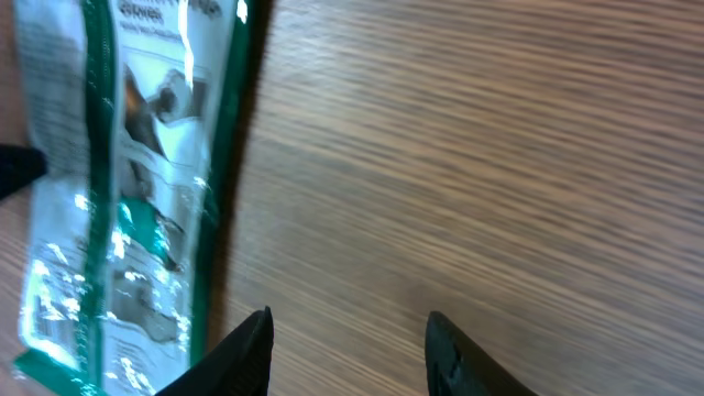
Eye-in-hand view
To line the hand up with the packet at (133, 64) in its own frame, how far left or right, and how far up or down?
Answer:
It's 91 millimetres left and 60 millimetres up.
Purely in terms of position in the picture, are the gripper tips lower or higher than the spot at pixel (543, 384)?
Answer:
The gripper tips are higher in the picture.
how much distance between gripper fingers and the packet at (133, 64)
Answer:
It's 139 millimetres.
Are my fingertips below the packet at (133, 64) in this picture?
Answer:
Yes.
